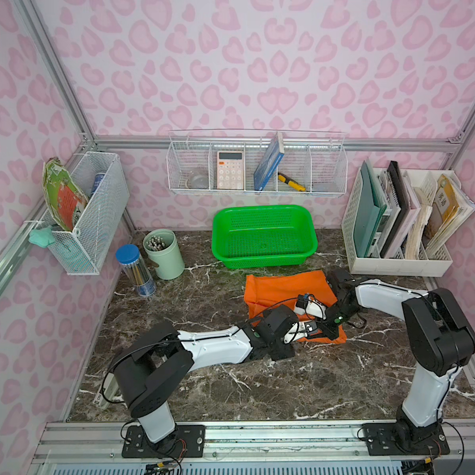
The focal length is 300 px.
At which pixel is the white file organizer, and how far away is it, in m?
(379, 220), 0.883 m
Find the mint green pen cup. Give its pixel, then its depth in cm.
(162, 243), 95.6 cm
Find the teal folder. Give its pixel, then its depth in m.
(371, 213), 0.882 m
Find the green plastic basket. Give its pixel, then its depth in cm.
(249, 236), 120.8 cm
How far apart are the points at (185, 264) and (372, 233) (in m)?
0.67
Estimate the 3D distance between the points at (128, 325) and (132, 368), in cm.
53.5
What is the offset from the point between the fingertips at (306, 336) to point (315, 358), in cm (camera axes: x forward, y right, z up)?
-1.7, 2.4, -5.9
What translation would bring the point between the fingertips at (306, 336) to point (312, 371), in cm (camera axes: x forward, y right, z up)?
-4.4, 1.1, -9.0
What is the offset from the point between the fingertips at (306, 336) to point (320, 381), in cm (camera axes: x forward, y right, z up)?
-6.0, 3.0, -11.1
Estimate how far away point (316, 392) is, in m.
0.83
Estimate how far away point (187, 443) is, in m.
0.74
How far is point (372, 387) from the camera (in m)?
0.83
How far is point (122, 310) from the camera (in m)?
1.00
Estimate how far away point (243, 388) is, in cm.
83.5
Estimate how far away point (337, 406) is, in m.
0.80
